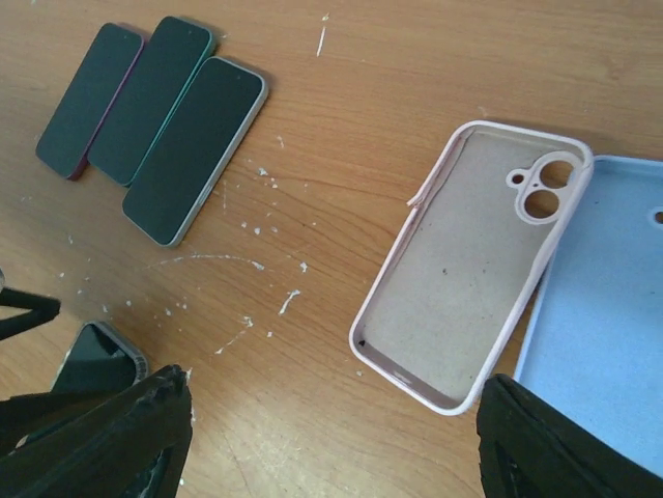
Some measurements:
**Question:** I need the width of the phone case seen at (468, 256).
**Answer:** 7.8 centimeters

**Question:** what length is the phone case seen at (468, 256)
**Answer:** 15.3 centimeters

**Question:** Estimate the camera's range to the blue case seen at (591, 358).
**Answer:** 19.4 centimeters

**Question:** what depth is the phone case seen at (468, 256) at
**Answer:** 22.0 centimeters

